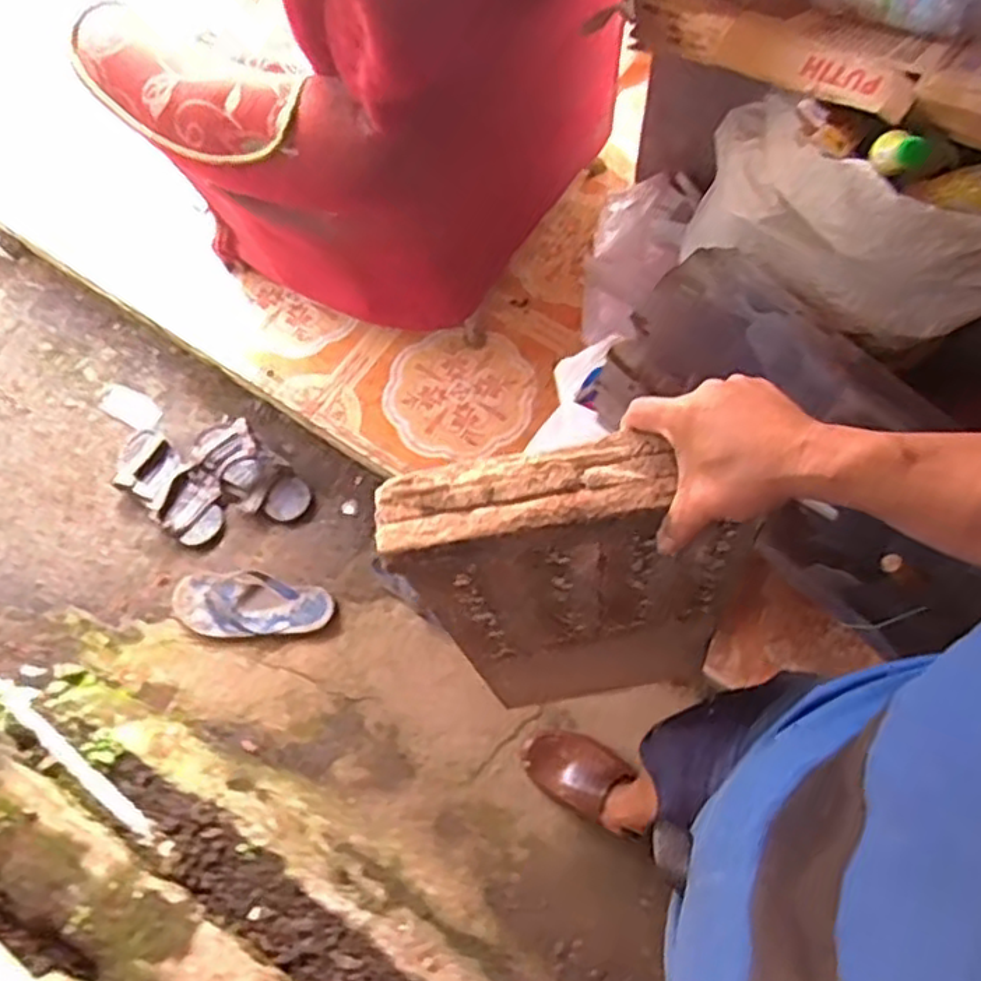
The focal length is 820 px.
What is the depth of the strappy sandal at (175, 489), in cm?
154.1
